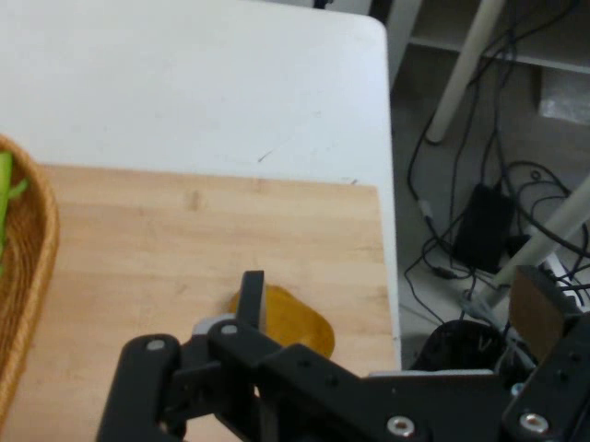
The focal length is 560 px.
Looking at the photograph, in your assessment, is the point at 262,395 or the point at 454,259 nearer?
the point at 262,395

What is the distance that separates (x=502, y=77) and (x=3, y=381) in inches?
63.82

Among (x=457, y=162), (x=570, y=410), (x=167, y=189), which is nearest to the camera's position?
(x=570, y=410)

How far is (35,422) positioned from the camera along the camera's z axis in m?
0.425

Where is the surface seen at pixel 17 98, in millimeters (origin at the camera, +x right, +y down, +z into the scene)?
(-303, -133, 615)

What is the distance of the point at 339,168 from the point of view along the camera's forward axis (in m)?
0.633

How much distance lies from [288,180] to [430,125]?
38.35 inches

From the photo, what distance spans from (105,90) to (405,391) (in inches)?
23.83

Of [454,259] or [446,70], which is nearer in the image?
[454,259]

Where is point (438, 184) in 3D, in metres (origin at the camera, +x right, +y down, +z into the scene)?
(0.368, -0.092, 1.441)

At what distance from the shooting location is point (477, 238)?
1312 millimetres

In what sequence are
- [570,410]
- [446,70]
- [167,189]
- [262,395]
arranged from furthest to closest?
[446,70]
[167,189]
[262,395]
[570,410]

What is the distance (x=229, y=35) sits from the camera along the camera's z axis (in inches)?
28.26

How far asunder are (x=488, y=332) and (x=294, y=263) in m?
0.566

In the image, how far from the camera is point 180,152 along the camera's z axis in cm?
61.1

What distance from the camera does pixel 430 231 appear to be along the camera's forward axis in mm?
1366

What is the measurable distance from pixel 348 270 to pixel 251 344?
407 mm

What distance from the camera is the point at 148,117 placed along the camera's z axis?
2.065 feet

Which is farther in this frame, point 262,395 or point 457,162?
point 457,162

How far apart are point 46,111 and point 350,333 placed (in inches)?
15.91

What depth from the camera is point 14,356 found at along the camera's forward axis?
392 millimetres

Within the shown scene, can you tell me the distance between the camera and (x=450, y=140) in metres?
1.526

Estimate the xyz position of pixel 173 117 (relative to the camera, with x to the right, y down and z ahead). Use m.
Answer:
(-0.138, -0.117, 0.635)
